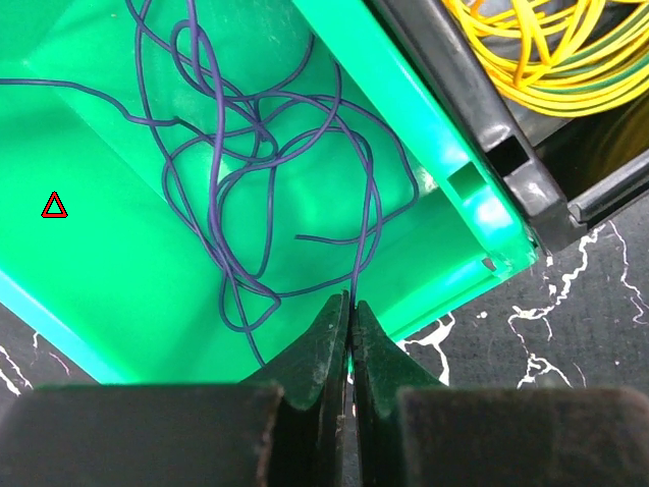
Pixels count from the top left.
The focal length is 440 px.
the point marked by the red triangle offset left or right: left by 94 millimeters
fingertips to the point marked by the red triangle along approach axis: 18 millimeters
